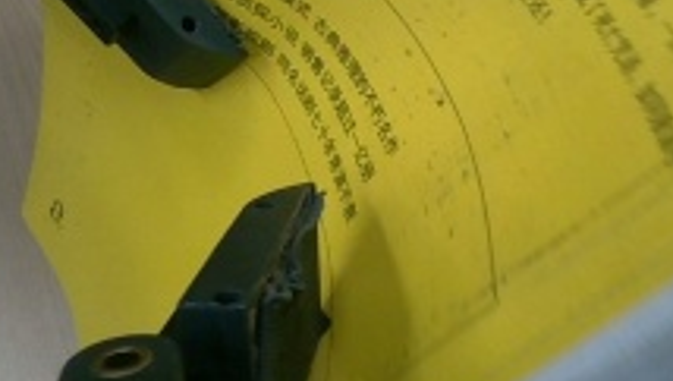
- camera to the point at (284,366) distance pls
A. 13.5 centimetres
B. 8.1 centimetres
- B
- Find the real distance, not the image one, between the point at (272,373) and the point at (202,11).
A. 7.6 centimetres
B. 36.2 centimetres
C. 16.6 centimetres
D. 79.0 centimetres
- A
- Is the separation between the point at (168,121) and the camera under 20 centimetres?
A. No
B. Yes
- B
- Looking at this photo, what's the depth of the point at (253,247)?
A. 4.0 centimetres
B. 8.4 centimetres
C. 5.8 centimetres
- B
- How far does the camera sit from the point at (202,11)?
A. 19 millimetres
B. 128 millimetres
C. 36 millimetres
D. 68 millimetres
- B
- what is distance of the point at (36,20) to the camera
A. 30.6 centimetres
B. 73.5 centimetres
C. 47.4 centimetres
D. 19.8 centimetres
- A
